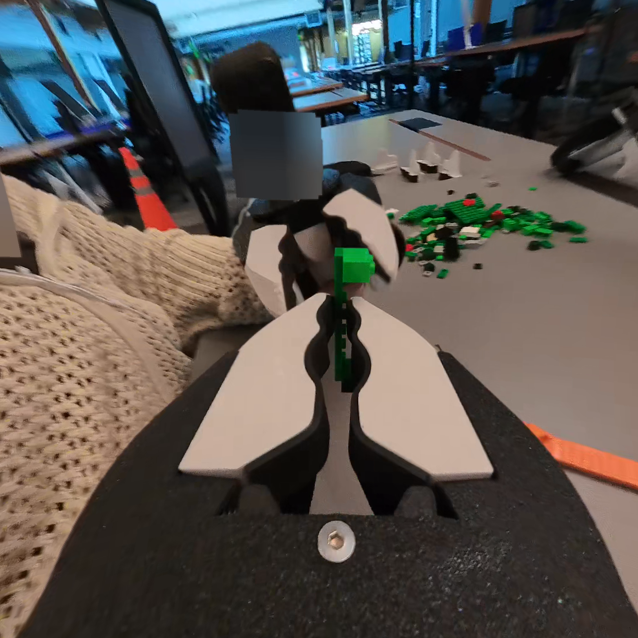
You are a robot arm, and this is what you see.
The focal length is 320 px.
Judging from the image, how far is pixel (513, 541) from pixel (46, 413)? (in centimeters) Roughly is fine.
~23 centimetres
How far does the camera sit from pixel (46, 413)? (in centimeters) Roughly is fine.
That's 19 centimetres.
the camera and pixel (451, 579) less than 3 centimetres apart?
nope
